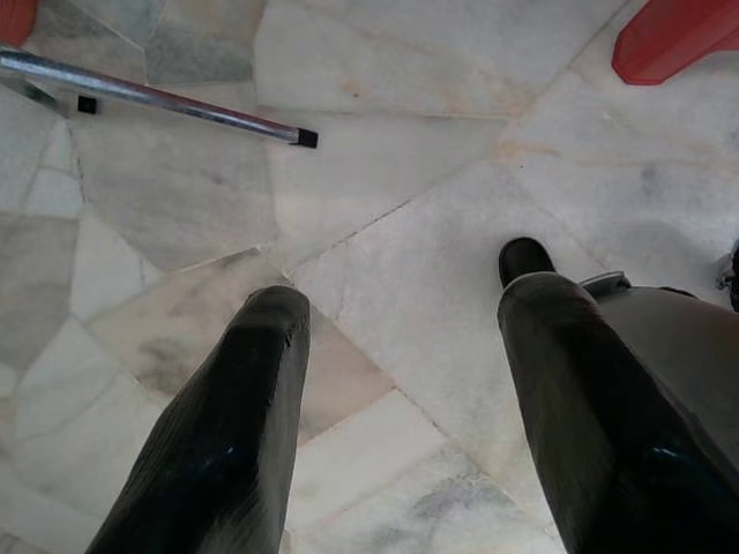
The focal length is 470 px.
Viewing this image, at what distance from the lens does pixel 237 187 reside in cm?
68.4

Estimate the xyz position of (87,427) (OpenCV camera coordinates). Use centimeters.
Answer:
(-49.9, 26.1, 79.8)

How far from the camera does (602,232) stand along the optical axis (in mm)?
626

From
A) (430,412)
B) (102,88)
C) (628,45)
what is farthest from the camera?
(430,412)

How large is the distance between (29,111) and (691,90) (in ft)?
3.100

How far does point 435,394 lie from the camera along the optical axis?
0.678 meters

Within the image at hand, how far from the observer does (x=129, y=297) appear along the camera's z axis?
2.417 feet

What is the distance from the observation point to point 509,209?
637mm

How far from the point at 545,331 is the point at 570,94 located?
24.72 inches

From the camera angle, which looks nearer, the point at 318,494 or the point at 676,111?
the point at 676,111

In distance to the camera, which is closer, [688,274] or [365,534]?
[688,274]

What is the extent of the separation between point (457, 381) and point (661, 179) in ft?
1.245

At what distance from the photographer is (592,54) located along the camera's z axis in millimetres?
604

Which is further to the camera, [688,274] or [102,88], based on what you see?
[688,274]

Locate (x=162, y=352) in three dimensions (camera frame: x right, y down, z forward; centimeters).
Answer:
(-34.2, 12.2, 74.1)

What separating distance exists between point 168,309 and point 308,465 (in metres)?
0.326

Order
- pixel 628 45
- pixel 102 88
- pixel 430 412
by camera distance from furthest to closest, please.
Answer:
pixel 430 412 → pixel 628 45 → pixel 102 88

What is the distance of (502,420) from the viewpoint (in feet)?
2.190

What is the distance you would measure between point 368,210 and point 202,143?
10.43 inches

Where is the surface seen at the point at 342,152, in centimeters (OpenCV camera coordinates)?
(-5.0, -17.2, 65.9)

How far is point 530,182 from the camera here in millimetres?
630

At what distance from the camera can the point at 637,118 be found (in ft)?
1.986

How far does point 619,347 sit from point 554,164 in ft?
2.004
